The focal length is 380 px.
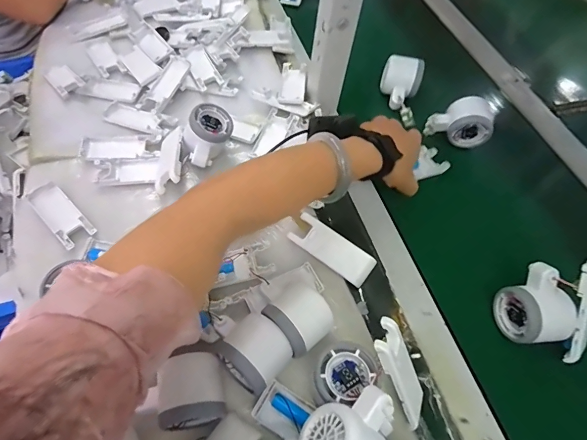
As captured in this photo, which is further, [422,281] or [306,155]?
[422,281]

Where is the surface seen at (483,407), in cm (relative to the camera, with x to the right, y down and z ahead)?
(19.0, 18.9, 40.0)

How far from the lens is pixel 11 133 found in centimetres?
54.2

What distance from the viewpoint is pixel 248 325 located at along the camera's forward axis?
362 mm

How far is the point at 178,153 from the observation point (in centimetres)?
47.8

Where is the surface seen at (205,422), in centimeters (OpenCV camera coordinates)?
(-8.1, 18.6, 34.3)

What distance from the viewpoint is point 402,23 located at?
1152mm

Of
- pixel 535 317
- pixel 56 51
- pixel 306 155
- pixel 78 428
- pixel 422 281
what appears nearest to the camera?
pixel 78 428

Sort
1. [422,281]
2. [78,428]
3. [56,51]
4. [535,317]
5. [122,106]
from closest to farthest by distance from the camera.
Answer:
[78,428] < [535,317] < [422,281] < [122,106] < [56,51]

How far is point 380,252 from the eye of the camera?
48.0 cm

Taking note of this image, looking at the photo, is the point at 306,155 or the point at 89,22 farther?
the point at 89,22

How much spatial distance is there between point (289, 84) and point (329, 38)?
0.396ft

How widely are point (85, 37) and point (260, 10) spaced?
12.43 inches

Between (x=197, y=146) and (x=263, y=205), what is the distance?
0.20 metres

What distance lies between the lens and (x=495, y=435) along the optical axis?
0.39m

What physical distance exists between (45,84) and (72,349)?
53.1 centimetres

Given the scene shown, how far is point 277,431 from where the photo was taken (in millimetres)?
342

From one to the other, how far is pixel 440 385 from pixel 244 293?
0.740ft

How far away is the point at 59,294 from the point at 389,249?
0.37 m

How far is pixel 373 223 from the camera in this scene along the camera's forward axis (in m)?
0.50

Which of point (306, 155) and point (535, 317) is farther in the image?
point (535, 317)

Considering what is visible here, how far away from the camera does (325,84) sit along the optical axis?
548mm

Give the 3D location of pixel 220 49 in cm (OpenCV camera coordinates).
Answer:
(-12.2, -28.6, 62.7)
